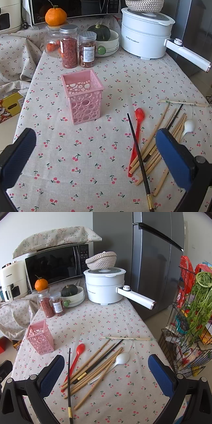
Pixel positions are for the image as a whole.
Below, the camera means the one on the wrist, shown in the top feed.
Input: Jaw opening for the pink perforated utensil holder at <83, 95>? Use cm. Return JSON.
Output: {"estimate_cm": 7.2}
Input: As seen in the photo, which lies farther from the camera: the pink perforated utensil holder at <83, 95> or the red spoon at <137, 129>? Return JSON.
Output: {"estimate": "red spoon"}
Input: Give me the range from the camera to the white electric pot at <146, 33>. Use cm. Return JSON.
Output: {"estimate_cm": 48.8}
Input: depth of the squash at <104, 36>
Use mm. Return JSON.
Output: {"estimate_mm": 529}
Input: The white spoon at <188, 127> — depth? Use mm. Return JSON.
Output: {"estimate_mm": 309}
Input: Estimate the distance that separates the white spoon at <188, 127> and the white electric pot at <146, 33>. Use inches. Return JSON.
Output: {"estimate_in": 14.1}
